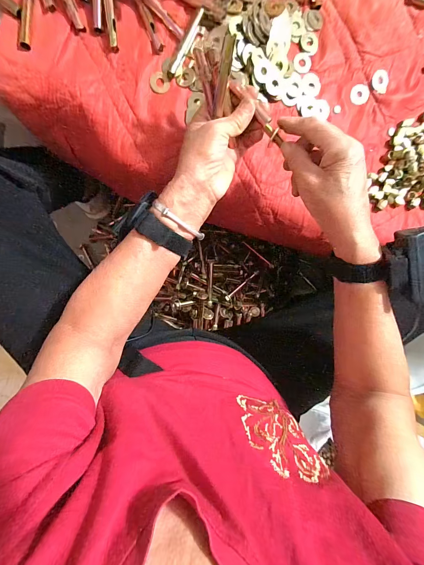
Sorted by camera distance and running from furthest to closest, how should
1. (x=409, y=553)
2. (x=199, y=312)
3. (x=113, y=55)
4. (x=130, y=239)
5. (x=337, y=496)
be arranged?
(x=199, y=312)
(x=113, y=55)
(x=130, y=239)
(x=337, y=496)
(x=409, y=553)

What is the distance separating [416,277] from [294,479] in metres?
0.212

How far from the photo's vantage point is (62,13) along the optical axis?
32.1 cm

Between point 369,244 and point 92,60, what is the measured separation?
390mm

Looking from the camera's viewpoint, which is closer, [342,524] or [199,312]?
[342,524]

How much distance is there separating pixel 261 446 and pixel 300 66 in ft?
1.505

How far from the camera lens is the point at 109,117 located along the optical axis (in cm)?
33.2

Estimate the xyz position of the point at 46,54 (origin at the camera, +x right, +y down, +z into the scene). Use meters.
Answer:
(-0.197, -0.273, 0.319)

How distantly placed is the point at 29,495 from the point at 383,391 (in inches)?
12.61

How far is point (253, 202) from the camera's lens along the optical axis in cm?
37.4

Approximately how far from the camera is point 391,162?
0.378 metres

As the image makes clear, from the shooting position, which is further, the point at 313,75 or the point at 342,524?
the point at 313,75

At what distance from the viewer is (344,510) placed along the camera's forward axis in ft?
0.665

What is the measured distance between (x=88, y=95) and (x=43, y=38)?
80mm

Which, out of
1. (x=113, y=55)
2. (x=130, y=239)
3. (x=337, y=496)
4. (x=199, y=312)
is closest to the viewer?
(x=337, y=496)

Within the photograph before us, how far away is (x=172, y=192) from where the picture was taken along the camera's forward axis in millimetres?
279

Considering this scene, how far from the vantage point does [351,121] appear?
372 millimetres

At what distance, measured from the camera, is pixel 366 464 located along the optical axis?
0.838ft

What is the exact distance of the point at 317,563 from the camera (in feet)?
0.547

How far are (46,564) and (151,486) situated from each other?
2.71 inches

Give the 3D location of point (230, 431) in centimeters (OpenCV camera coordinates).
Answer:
(1.8, 13.8, 24.7)

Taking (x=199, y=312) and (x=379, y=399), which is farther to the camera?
(x=199, y=312)

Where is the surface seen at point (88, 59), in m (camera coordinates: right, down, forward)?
(-0.153, -0.276, 0.330)
